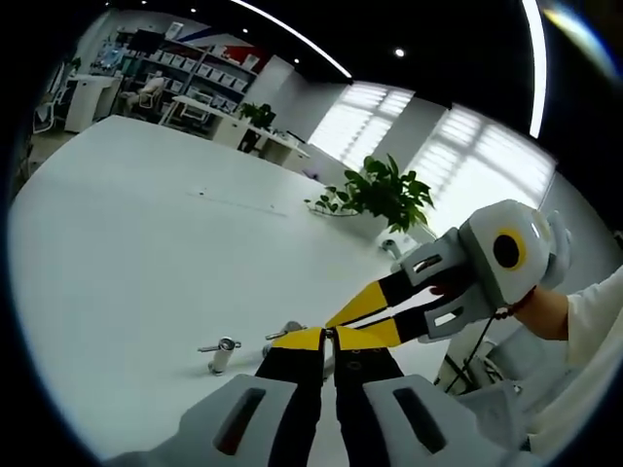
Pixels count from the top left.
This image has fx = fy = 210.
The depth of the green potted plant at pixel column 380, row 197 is 0.781 meters.
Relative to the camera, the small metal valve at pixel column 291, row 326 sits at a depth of 0.191 meters.
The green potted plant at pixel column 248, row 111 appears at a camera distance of 2.650 meters.
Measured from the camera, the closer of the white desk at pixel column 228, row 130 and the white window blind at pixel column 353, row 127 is the white desk.
